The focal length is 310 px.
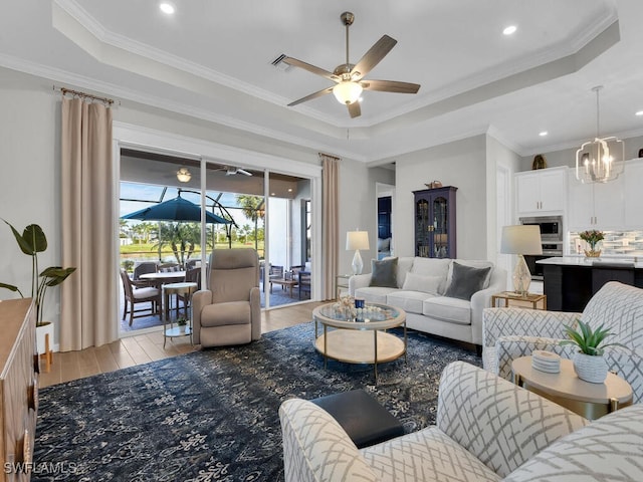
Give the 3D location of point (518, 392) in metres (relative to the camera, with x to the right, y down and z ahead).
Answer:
(0.70, 0.54, 1.09)

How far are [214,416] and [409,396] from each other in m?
1.42

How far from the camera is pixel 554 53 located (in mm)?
3297

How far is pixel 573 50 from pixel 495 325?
122 inches

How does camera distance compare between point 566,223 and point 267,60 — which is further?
point 566,223

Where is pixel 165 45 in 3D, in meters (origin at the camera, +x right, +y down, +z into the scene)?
(-1.65, -2.07, 3.23)

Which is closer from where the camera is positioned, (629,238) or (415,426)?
(415,426)

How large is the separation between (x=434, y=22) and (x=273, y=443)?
12.1 ft

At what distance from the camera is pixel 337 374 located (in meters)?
2.69

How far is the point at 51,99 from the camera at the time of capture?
3.27 m

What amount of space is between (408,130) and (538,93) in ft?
5.58

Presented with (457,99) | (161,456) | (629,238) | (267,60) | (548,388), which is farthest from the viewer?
(629,238)

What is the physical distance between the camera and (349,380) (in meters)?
2.57

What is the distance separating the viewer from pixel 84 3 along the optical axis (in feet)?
8.68

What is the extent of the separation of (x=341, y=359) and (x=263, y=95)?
3.59m

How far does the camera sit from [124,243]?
393 cm

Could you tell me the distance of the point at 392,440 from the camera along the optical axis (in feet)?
4.01

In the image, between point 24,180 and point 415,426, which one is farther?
point 24,180

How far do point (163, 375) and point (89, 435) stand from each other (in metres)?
0.81

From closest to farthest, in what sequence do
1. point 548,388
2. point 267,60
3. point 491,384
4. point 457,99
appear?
point 491,384
point 548,388
point 267,60
point 457,99

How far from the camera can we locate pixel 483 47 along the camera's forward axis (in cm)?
326

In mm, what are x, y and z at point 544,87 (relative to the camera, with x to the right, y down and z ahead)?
(2606, -1794, 3572)

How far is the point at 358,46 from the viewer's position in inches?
127
